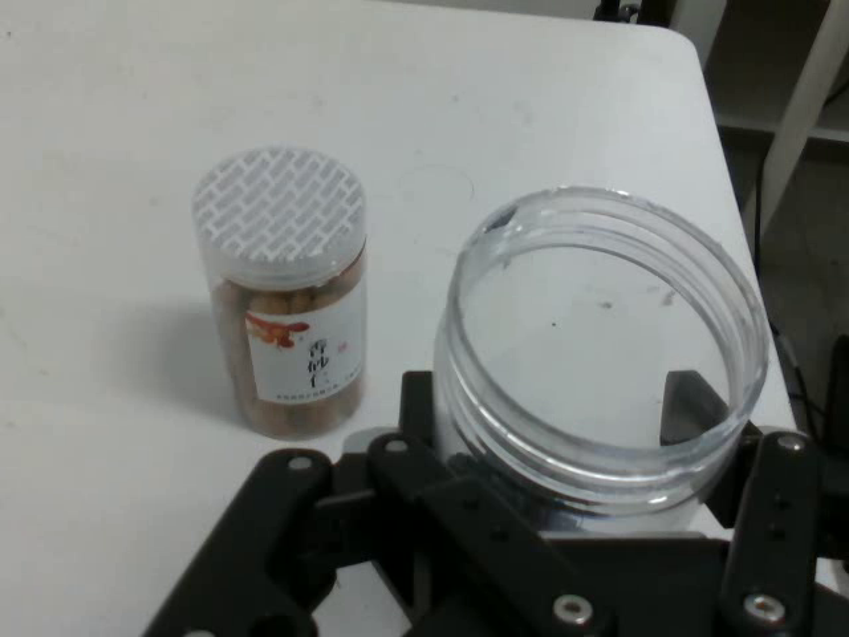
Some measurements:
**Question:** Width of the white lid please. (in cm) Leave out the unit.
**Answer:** 6.1

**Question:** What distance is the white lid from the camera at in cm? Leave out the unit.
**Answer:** 29.5

